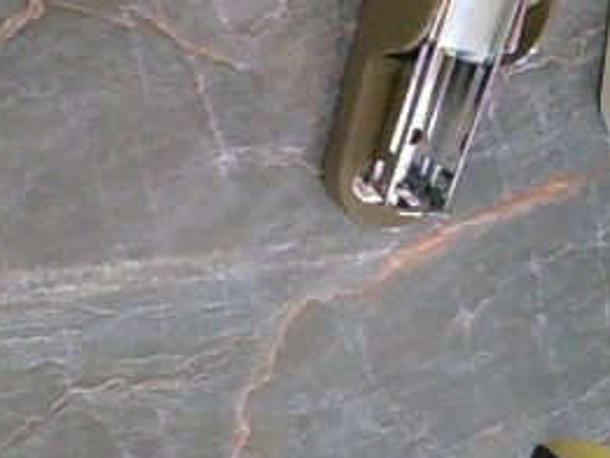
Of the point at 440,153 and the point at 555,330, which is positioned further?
the point at 555,330

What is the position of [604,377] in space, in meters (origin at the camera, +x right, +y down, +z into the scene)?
(0.078, 0.039, 0.263)

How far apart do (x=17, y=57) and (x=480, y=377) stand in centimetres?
14.3

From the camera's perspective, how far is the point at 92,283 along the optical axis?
7.64 inches

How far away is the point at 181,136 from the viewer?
188 mm

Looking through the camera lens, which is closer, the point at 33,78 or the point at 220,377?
the point at 33,78

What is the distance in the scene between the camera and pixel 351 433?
0.238 metres

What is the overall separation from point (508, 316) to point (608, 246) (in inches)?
1.22

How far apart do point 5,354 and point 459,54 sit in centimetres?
11.2

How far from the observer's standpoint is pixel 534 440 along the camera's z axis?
0.862ft

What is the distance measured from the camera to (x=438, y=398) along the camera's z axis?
0.801ft

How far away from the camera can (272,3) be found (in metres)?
0.184

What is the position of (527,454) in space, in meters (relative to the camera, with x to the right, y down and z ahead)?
(0.058, 0.060, 0.264)

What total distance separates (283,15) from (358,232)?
55mm

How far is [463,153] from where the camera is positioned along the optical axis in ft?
0.633

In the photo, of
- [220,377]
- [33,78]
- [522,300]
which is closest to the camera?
[33,78]

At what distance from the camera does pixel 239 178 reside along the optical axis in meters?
0.197

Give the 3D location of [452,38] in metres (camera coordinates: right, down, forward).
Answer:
(0.028, -0.037, 0.181)

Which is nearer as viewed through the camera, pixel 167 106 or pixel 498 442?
pixel 167 106

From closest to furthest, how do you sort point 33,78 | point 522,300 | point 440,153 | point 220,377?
point 33,78
point 440,153
point 220,377
point 522,300

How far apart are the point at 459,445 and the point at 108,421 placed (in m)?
0.095

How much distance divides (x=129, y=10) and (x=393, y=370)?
11.3 cm

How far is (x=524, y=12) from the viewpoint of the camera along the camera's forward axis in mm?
181
